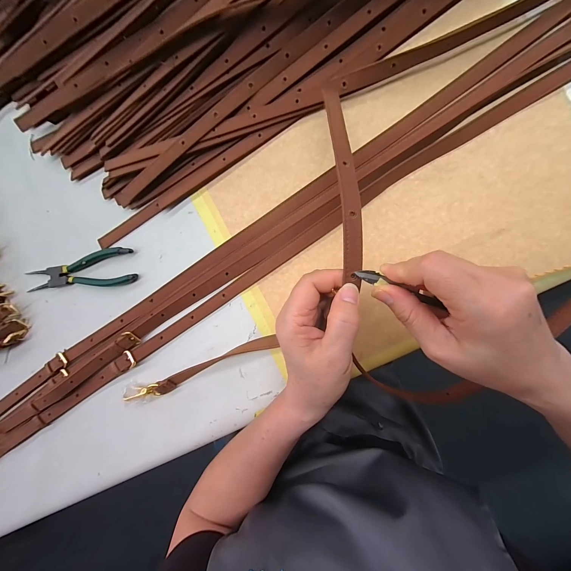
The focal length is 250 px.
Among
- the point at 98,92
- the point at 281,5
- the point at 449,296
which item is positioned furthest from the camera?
the point at 98,92

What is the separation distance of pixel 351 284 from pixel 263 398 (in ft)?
0.58

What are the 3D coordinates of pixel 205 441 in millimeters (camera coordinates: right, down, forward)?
(-97, 191, 304)

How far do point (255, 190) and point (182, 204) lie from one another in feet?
0.31

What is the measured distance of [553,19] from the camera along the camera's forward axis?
232 mm

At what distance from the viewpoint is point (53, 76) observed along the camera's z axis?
31.6 cm

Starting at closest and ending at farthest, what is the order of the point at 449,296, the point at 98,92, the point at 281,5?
the point at 449,296
the point at 281,5
the point at 98,92

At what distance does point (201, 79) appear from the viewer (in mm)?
282

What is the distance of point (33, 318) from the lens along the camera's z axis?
352 mm

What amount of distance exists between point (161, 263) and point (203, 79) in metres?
0.22

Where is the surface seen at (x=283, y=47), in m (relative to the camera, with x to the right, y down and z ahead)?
(-0.003, -0.256, 0.268)

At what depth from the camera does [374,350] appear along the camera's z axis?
0.26 meters

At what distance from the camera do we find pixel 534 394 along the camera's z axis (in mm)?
173

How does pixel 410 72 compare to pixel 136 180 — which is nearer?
pixel 410 72

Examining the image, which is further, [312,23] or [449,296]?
[312,23]

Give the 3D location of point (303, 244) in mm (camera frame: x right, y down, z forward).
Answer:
(20, -46, 281)

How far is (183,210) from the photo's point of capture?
0.31 meters

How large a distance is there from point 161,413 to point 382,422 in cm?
32.7

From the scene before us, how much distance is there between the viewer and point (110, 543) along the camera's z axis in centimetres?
155.4

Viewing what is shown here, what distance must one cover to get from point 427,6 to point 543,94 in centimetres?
14.1

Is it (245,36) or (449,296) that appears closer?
(449,296)

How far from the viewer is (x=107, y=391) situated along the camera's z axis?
0.33 meters

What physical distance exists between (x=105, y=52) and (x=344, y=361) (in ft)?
1.41
